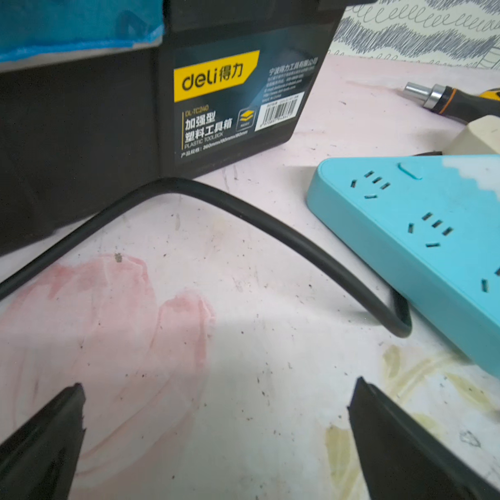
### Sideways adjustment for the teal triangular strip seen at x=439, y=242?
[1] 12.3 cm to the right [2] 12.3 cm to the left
1

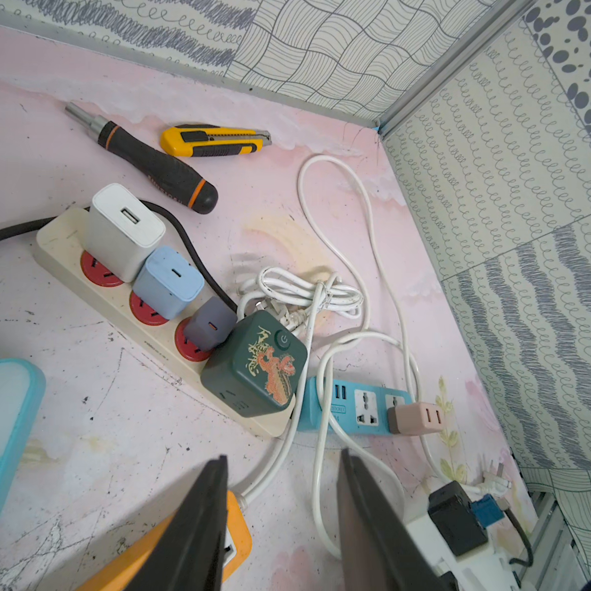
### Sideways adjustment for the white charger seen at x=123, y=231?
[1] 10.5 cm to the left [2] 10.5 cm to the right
1

